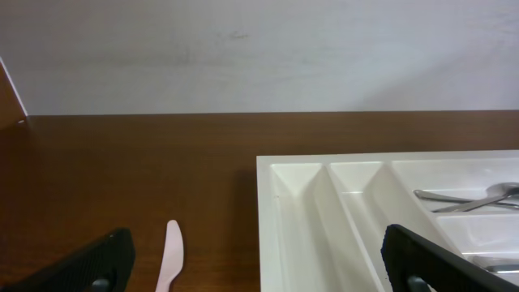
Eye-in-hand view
To be in line with the polished metal spoon at pixel [503, 190], the fingertips should slide 34.9 cm to the right.
To be level with the polished metal spoon at pixel [503, 190], the gripper must still advance 23.8 cm.
